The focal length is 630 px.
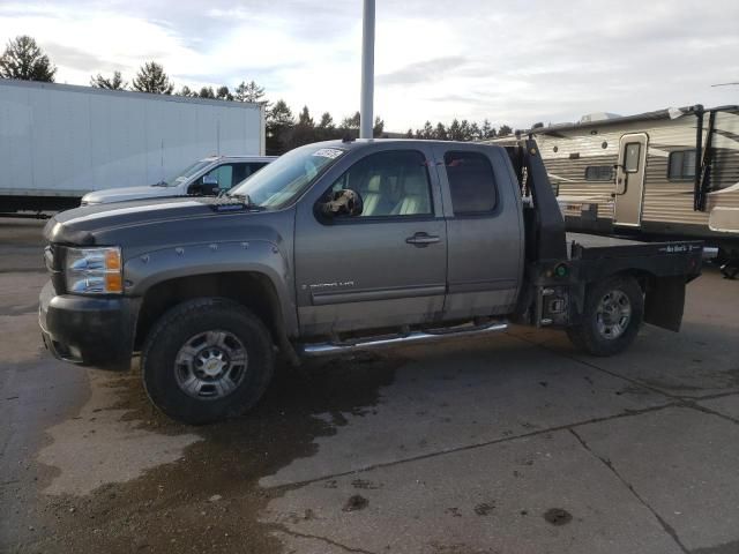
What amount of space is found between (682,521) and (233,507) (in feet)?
7.61

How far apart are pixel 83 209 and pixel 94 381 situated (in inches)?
57.6

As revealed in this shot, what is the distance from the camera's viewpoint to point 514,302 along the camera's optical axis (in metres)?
5.53

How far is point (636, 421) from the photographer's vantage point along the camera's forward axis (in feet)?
14.7

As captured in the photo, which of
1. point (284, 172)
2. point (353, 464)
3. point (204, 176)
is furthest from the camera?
point (204, 176)

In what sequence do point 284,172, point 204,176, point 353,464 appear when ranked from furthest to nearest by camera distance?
point 204,176
point 284,172
point 353,464

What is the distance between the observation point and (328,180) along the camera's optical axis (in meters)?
4.61

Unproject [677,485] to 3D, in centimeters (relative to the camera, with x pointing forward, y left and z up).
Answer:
(358, -176, -119)

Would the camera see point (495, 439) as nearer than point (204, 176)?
Yes

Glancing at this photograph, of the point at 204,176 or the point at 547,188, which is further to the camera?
the point at 204,176

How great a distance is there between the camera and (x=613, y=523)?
125 inches

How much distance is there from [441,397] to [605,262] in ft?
6.95

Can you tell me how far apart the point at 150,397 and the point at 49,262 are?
113cm

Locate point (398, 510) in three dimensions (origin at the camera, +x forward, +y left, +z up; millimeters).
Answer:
(3266, -154, -1221)

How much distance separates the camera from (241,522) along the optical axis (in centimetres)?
315

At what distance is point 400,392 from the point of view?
5055 millimetres

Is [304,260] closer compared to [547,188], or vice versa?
[304,260]

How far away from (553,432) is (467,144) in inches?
95.3

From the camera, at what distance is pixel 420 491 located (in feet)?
11.4

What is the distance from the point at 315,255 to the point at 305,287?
0.80 ft

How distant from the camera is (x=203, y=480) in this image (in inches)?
141

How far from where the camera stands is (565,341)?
22.0ft

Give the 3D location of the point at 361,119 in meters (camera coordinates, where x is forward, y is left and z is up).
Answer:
(11.55, 0.14, 2.91)
